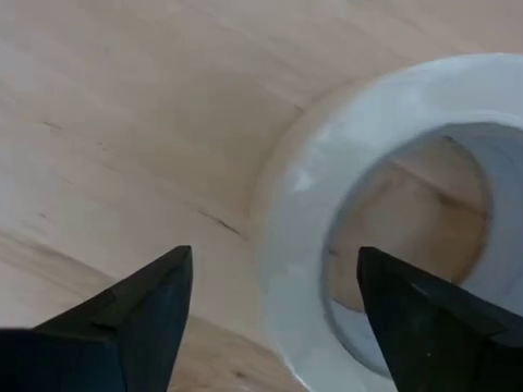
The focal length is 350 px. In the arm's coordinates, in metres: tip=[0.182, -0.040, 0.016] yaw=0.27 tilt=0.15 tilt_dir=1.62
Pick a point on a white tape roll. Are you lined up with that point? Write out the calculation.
White tape roll: at (428, 207)
Spot straight below the gripper: (277, 257)
Error right in the image: about 0.063 m
Error up in the image: about 0.009 m
Image right, in the arm's axes = (cos(yaw), sin(yaw)) = (cos(0.27), sin(0.27)) = (0.964, 0.267)
Image up, in the arm's axes = (-sin(yaw), cos(yaw)) = (-0.267, 0.964)
Move = error right * image right + error up * image up = 0.063 * (0.964, 0.267) + 0.009 * (-0.267, 0.964) = (0.058, 0.025) m
Target = tip + move = (0.182, -0.040) + (0.058, 0.025) = (0.240, -0.015) m
Distance to move = sqrt(0.058^2 + 0.025^2) = 0.063 m
Lined up (within 0.02 m)? 0.063 >= 0.02, so no
